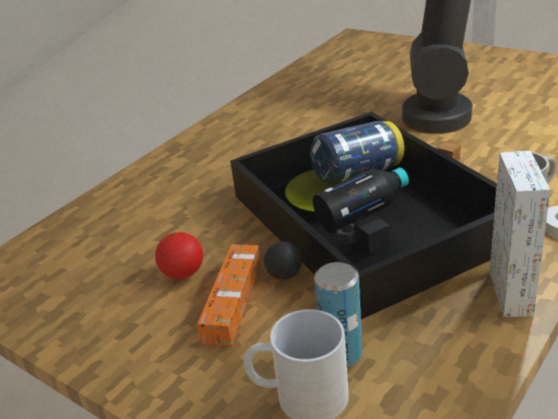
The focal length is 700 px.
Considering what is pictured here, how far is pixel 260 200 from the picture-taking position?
1.155 meters

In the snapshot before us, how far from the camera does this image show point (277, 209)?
3.600ft

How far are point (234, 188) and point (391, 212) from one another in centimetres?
28.4

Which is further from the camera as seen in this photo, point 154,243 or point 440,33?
point 440,33

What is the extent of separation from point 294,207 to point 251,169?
0.106 metres

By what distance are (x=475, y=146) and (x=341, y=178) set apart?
31.1 cm

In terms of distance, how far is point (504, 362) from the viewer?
2.864 ft

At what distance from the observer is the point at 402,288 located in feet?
3.195

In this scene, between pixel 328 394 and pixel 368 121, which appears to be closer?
pixel 328 394

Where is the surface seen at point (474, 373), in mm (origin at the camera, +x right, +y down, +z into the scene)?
(240, 201, 863)

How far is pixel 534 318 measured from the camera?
93.3cm

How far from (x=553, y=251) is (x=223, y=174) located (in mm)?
605

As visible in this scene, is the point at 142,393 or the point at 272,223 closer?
the point at 142,393

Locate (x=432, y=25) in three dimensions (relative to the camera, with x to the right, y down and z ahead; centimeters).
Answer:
(28.4, -34.1, 130.5)

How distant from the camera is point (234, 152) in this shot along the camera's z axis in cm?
140.9

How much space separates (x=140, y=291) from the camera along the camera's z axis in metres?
1.059

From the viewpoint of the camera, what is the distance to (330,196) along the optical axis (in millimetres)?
1051
